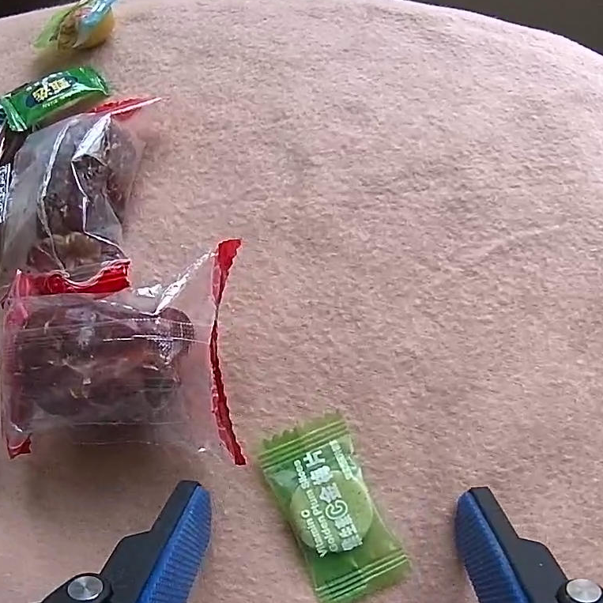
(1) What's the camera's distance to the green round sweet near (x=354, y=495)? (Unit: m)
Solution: 0.122 m.
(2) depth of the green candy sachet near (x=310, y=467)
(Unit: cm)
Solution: 12.5 cm.
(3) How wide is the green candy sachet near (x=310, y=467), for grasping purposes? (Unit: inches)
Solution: 0.9 in.
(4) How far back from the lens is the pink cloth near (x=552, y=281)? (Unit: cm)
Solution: 13.5 cm.
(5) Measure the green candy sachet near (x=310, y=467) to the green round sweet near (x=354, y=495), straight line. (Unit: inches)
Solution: 0.5 in.
